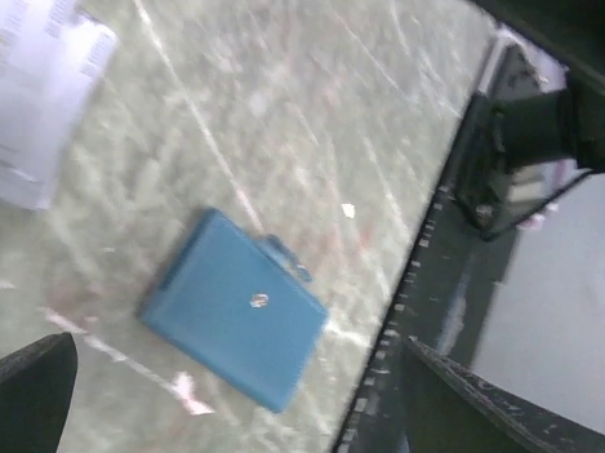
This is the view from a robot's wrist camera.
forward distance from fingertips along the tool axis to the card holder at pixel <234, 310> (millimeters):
107
